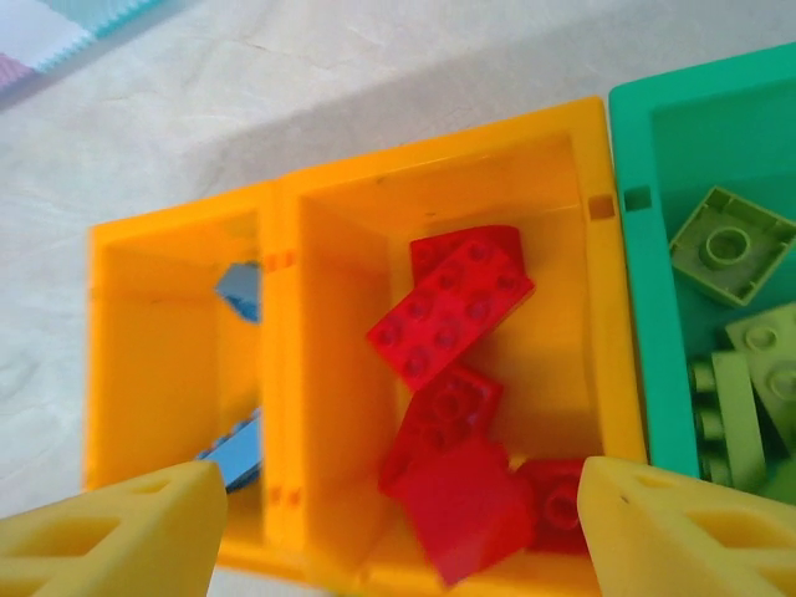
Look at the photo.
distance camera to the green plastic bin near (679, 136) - 150 mm.
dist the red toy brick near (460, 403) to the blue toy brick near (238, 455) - 122 mm.
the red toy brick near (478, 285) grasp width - 33 mm.
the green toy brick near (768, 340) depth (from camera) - 164 mm.
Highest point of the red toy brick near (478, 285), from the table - 47 mm.
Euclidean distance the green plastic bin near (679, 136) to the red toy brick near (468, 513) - 145 mm.
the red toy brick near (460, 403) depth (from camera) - 200 mm.
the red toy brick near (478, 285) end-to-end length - 64 mm.
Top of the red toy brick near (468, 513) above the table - 55 mm.
